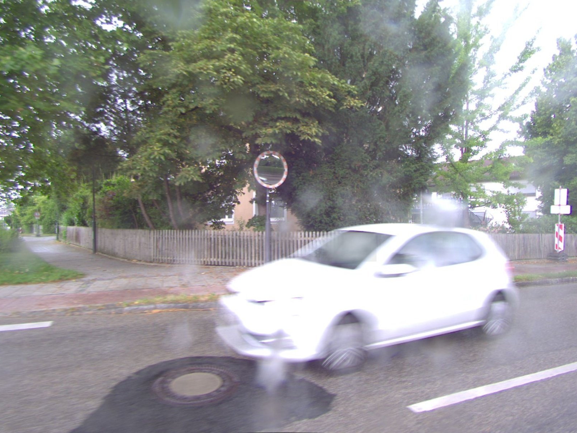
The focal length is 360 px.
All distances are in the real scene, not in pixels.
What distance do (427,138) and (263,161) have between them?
4.74 metres

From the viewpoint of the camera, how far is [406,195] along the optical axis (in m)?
10.9

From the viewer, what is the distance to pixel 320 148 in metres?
10.3

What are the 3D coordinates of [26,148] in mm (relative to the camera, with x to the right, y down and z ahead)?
(-9718, -2440, 13060)

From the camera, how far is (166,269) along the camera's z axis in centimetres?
900

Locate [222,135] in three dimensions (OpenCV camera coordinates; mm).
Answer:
(-1717, -2018, 9198)

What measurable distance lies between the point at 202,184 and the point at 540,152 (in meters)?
20.4

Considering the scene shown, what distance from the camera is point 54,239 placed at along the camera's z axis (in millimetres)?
22929

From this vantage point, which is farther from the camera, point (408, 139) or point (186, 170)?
point (408, 139)

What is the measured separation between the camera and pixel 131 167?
815cm

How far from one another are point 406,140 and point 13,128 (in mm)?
12861

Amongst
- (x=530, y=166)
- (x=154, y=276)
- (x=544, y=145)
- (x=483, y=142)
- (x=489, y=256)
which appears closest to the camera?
(x=489, y=256)

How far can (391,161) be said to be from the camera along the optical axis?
1022 centimetres

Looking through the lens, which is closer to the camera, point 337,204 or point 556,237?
point 337,204

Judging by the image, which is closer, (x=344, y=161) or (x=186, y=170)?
(x=186, y=170)

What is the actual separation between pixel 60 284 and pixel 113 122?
3.91 m

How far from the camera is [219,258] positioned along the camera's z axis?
1018cm

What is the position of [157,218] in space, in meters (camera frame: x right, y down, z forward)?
(-4.73, 0.06, 12.76)

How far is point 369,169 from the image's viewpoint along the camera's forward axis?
1018cm

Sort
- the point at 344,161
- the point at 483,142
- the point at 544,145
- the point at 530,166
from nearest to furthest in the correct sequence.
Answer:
the point at 344,161
the point at 483,142
the point at 544,145
the point at 530,166

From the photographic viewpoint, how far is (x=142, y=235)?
1118 centimetres

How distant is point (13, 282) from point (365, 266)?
7366mm

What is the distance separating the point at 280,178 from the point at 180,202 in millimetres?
4782
